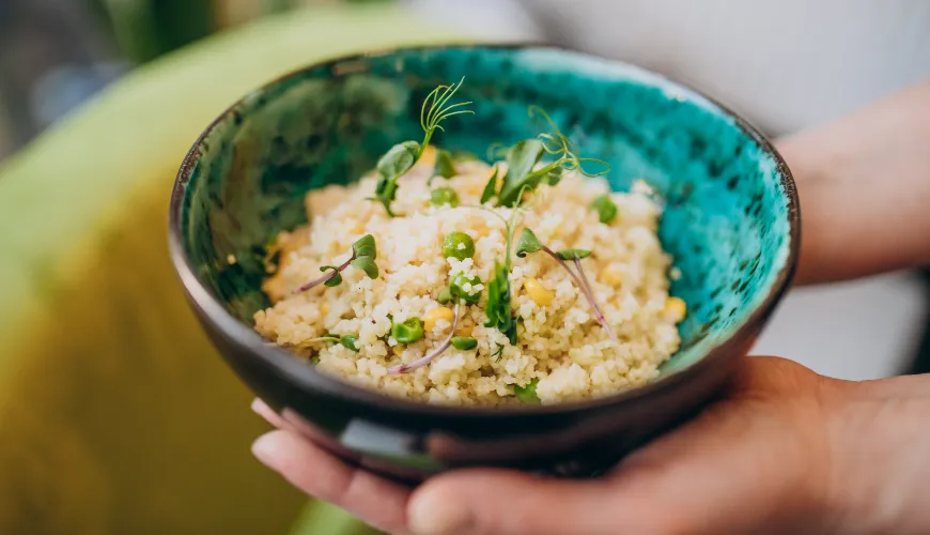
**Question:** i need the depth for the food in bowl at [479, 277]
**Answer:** approx. 25.9 cm

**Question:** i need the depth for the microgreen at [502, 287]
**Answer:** approx. 25.3 cm

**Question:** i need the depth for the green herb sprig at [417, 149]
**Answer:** approx. 28.6 cm

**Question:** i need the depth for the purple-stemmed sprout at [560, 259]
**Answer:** approx. 26.9 cm

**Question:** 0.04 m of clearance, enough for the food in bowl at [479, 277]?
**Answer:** no

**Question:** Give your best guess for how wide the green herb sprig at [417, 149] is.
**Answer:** approx. 1.6 cm

